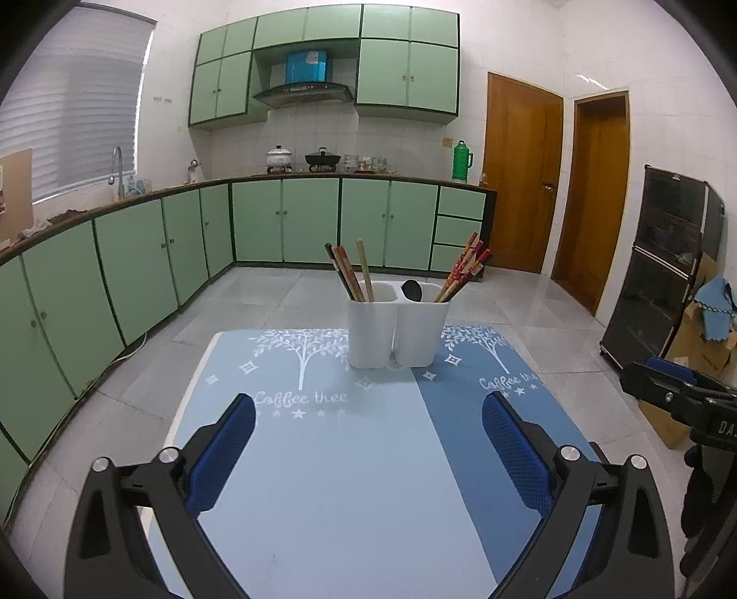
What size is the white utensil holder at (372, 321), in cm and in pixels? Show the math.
Physical size ≈ 13.7 cm
Edge pixels: (364, 368), (376, 282)
Size in the image = sqrt((376 - 364)^2 + (368 - 282)^2) = 87 px
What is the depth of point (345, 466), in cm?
28.7
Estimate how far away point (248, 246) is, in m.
2.22
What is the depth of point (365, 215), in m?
2.05
